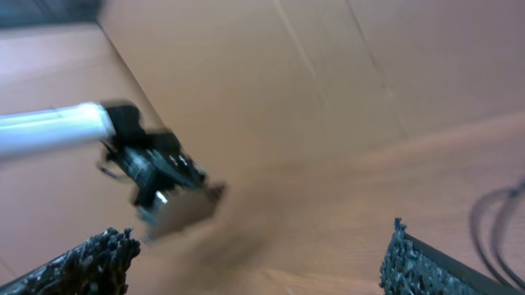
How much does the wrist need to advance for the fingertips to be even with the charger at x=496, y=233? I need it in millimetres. 160 millimetres
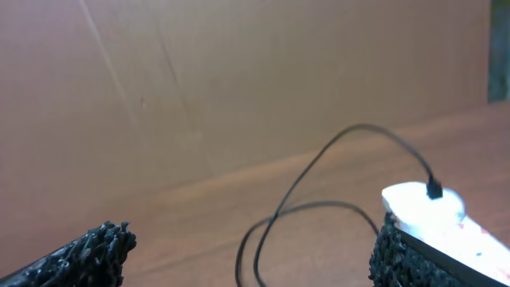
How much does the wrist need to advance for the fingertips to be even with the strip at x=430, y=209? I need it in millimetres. 156 millimetres
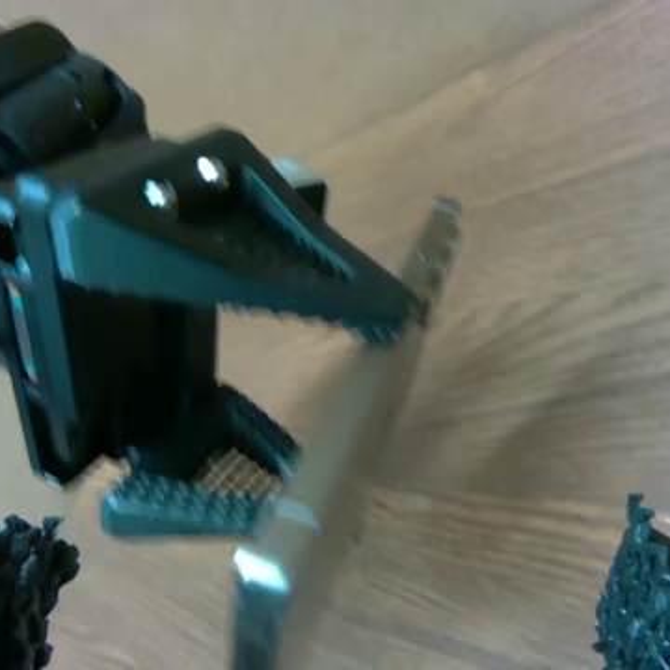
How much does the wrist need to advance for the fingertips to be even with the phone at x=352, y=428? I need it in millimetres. 28 millimetres
